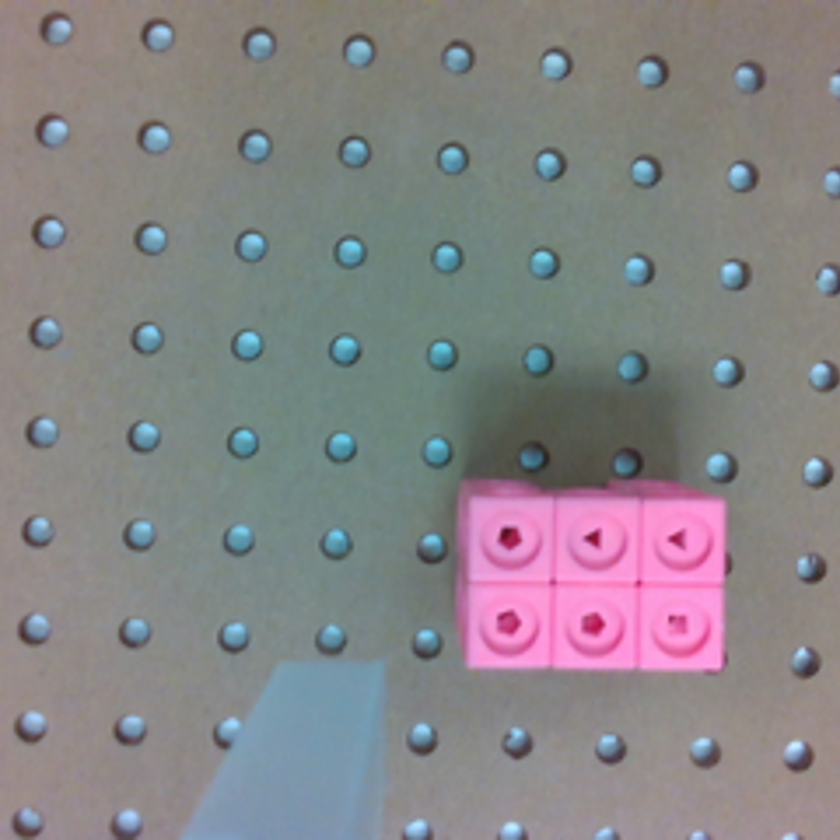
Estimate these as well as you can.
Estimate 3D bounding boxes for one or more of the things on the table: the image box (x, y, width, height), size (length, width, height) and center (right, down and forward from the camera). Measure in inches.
pink plastic block: [458, 480, 95, 104]; [0.9, 0.8, 1.6]; [0.7, 1.0, 10.3] in

